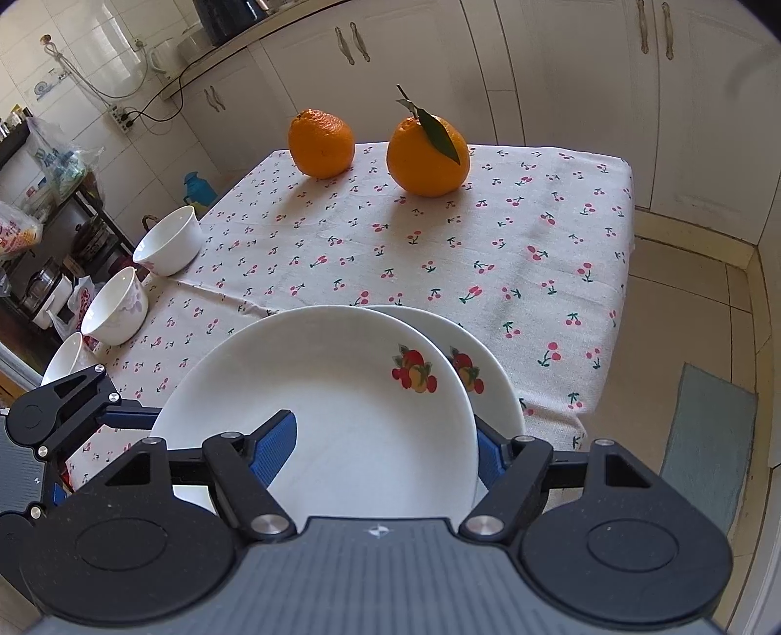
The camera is 8 inches above the tabletop.
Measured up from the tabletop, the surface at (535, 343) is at 0 inches.
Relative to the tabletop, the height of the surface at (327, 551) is 6 inches.
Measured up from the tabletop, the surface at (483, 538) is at 5 inches.
